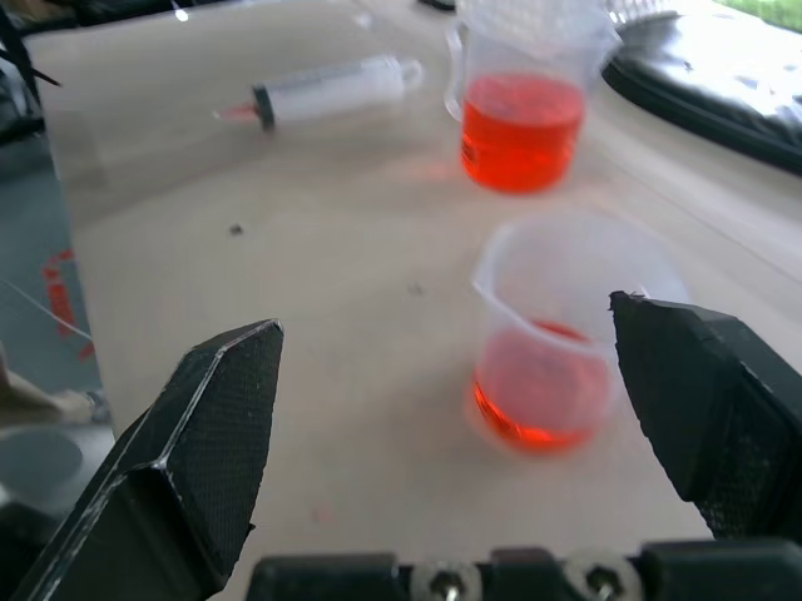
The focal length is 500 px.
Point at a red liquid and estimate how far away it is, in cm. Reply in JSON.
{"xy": [505, 159], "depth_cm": 33.4}
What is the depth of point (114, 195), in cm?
34.7
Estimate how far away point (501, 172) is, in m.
0.34
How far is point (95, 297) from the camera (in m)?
0.29
